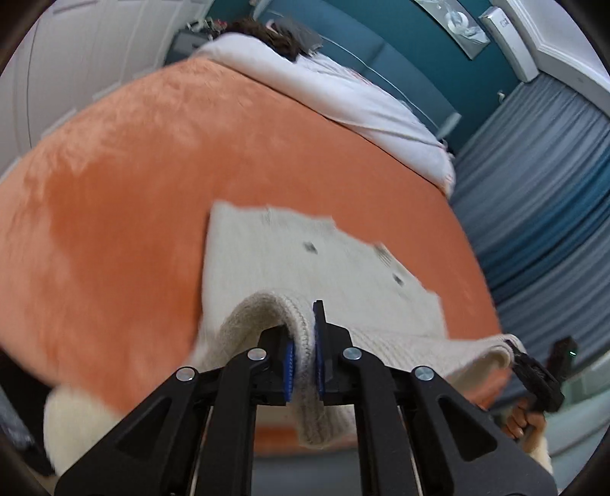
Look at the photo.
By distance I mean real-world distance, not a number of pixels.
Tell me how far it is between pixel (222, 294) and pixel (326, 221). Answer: 10 inches.
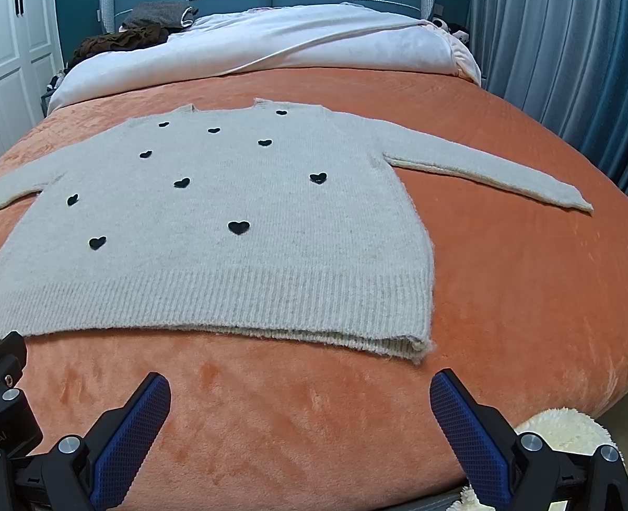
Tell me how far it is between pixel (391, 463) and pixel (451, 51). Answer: 63 inches.
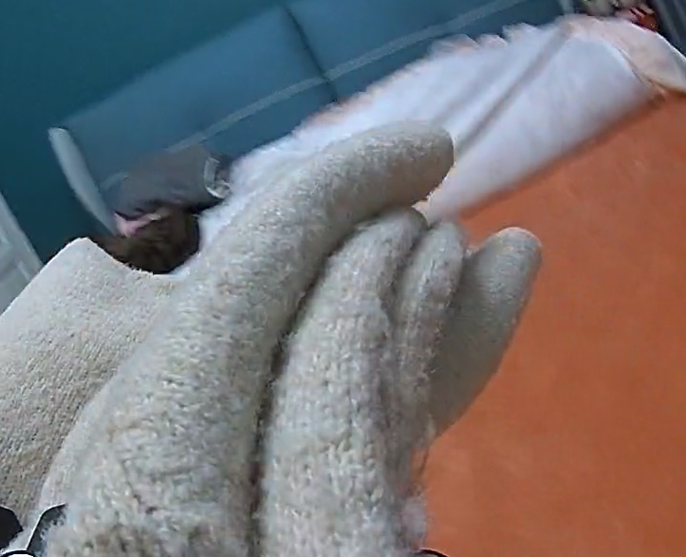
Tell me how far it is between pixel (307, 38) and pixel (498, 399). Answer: 60 inches.
